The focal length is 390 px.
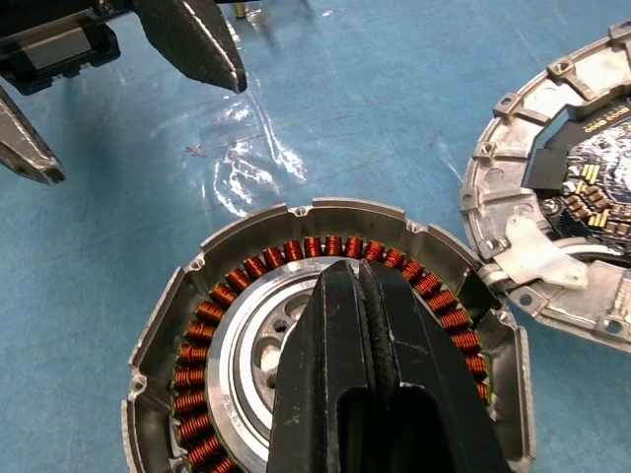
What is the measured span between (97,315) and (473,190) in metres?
0.142

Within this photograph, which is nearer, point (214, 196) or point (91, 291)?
point (91, 291)

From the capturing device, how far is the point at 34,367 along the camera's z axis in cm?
13.9

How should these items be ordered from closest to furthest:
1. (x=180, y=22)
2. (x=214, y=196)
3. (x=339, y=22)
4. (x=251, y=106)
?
(x=180, y=22) → (x=214, y=196) → (x=251, y=106) → (x=339, y=22)

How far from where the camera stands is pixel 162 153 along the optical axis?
0.663 feet

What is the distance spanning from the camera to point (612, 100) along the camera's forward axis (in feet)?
0.349

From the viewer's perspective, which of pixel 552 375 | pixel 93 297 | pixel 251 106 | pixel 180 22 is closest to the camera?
pixel 180 22

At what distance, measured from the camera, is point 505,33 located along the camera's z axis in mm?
245

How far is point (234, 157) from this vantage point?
0.640 feet

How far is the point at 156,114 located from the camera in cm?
22.0

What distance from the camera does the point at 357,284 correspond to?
94mm

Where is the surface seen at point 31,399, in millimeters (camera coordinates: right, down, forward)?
(-96, 55, 132)

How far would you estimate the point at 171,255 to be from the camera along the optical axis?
0.163 m

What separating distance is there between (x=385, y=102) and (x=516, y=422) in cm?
17.2

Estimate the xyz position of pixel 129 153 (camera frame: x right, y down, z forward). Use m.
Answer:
(-0.096, -0.045, 0.204)

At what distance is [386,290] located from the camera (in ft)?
0.253

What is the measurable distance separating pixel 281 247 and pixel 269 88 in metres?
0.139

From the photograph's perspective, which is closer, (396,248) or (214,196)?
(396,248)

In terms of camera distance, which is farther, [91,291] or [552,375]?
[91,291]

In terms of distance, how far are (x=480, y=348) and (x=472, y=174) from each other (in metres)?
0.051

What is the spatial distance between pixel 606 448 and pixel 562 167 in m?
0.082

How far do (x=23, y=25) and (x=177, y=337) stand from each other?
0.345 feet

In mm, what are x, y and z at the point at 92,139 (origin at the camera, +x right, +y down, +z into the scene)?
(-121, -55, 213)
